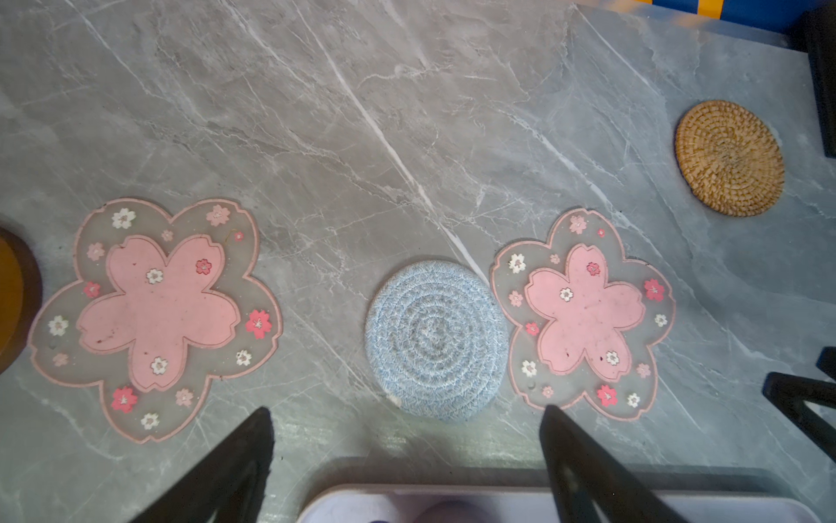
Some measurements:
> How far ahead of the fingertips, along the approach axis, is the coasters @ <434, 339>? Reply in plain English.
The coasters @ <434, 339> lies ahead of the gripper tips, along the gripper axis, by 10.6 centimeters.
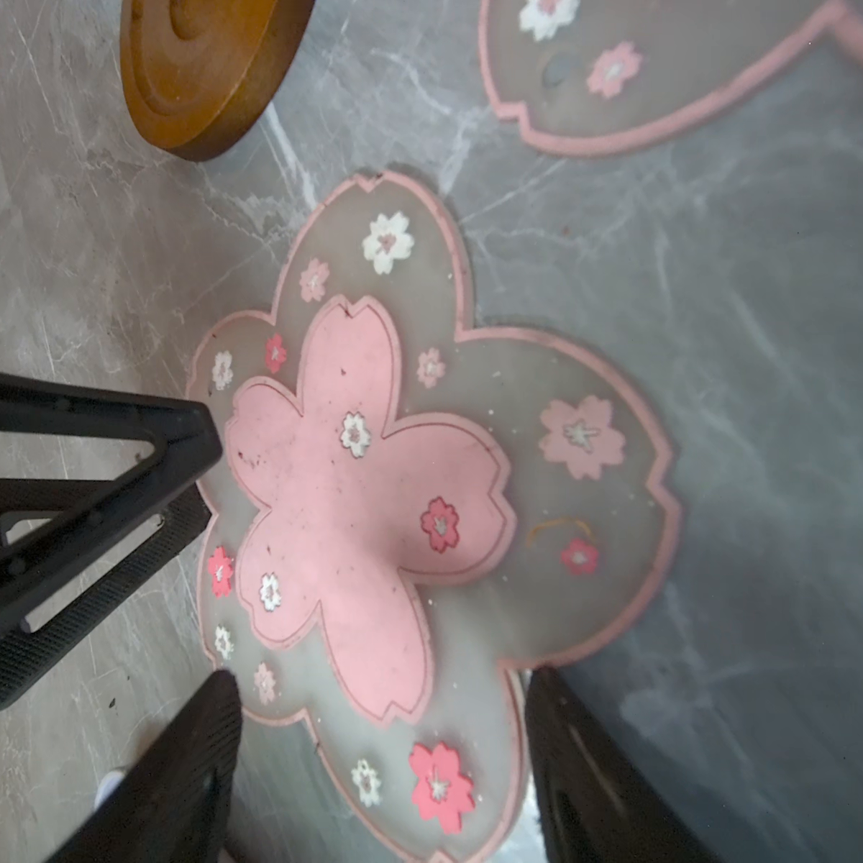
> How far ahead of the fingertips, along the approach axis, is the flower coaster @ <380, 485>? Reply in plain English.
The flower coaster @ <380, 485> lies ahead of the gripper tips, along the gripper axis, by 4.0 centimeters.
